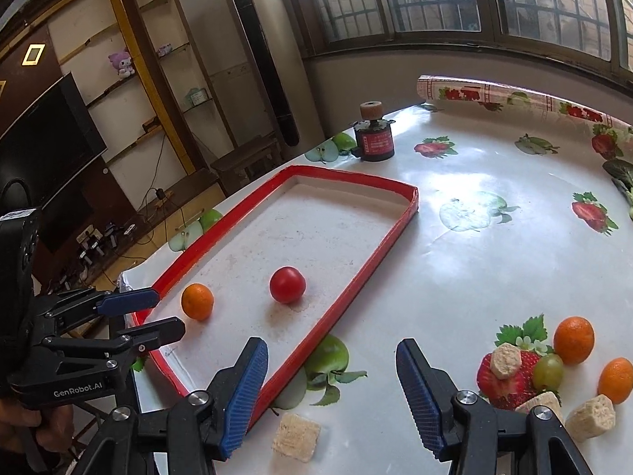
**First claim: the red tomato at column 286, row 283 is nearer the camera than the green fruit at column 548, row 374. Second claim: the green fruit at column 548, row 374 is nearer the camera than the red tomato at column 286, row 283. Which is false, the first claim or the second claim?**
the first claim

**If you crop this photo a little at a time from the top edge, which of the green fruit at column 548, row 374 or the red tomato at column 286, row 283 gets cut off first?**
the red tomato

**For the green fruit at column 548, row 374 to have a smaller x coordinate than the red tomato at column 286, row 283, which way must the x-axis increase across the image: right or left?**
left

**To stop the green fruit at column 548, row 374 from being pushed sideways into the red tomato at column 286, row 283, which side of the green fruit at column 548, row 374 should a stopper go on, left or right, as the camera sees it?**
left

